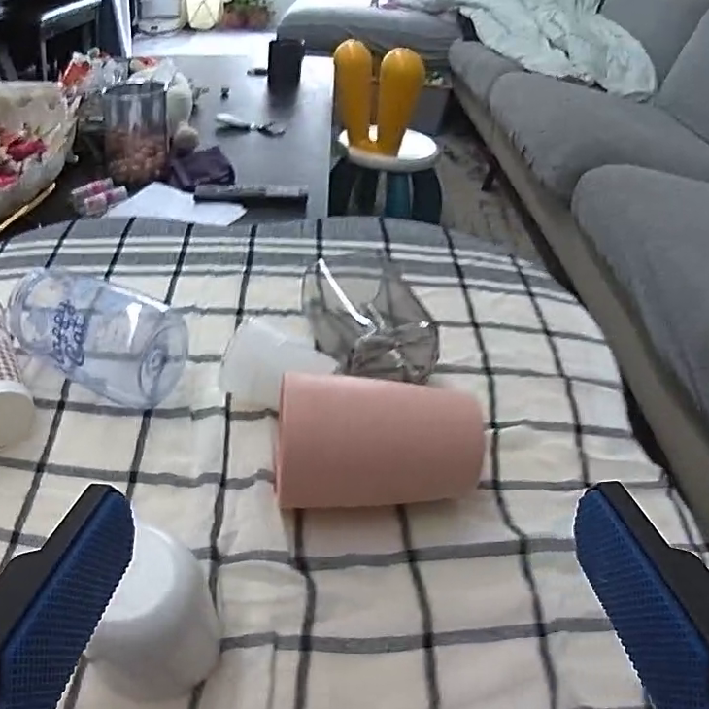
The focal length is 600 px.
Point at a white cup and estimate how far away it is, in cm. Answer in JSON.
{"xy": [260, 353], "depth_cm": 35.7}
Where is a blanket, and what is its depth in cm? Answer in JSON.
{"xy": [536, 15], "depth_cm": 199.3}
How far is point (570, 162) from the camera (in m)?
1.179
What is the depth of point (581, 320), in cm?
48.5
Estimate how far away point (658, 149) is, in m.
1.222
